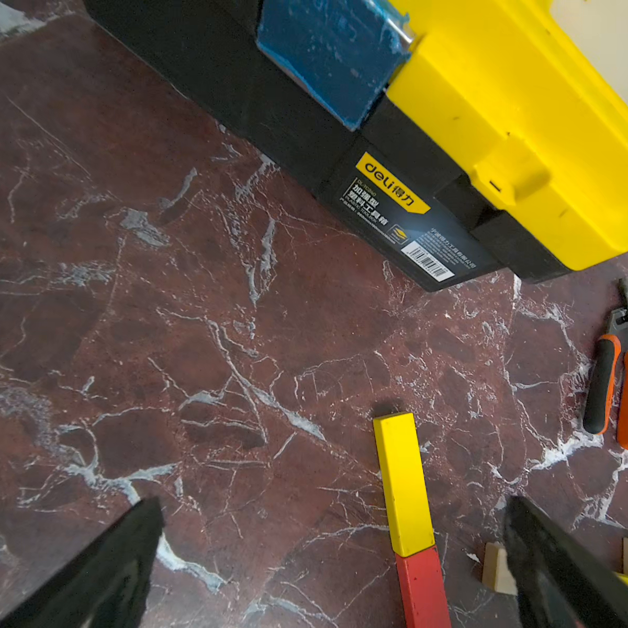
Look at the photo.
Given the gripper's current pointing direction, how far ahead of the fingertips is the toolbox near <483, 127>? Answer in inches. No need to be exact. 4 inches.
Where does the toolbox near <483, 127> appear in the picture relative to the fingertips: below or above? Above.
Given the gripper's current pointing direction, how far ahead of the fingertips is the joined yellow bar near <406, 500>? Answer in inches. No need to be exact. 4 inches.
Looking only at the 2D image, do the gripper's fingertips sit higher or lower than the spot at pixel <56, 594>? Higher.
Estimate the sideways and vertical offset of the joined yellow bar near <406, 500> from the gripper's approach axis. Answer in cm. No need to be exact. 6 centimeters right and 14 centimeters down.
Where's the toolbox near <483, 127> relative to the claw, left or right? Right.
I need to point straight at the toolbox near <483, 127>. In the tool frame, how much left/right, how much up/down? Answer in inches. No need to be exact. 3 inches right and 3 inches up.
